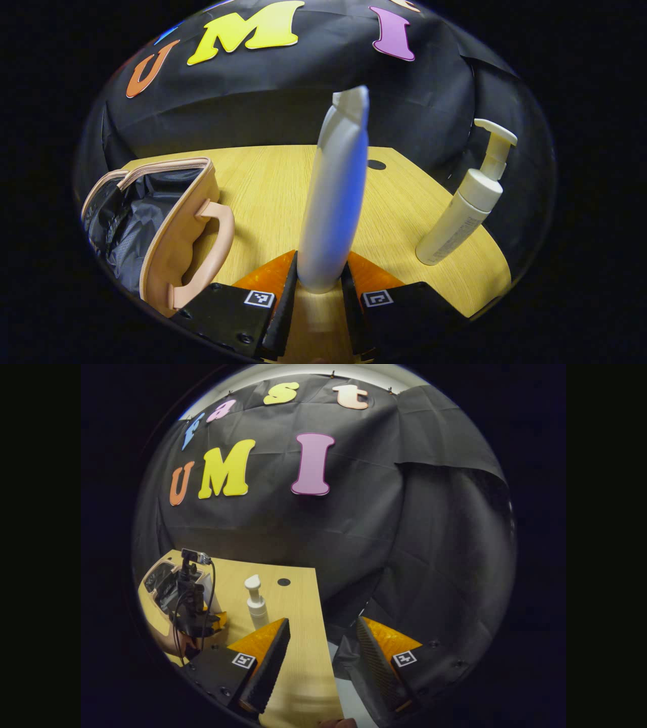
Which is farther away in this picture, the pump bottle near [255, 601] or the surface at [410, 643]? Answer in a sentence. -> Of the pump bottle near [255, 601] and the surface at [410, 643], the more distant from the viewpoint is the pump bottle near [255, 601].
I want to know how far the surface at [239, 663] is from the camera. A rough figure will do. Tell me briefly. -> The surface at [239, 663] sits 6 cm from the camera.
Estimate the true distance between the surface at [410, 643] and the pump bottle near [255, 601]. A rough figure will do. Answer in a sentence. -> Between the surface at [410, 643] and the pump bottle near [255, 601], the distance is 36 cm.
Straight-line distance, the surface at [239, 663] to the surface at [372, 521]? A rough figure will do. Answer in a sentence. -> The distance separating the surface at [239, 663] and the surface at [372, 521] is roughly 83 cm.
Camera distance of the surface at [203, 504]? A rough figure will do. Answer in a sentence. -> From the viewpoint of this photo, the surface at [203, 504] is 65 cm away.
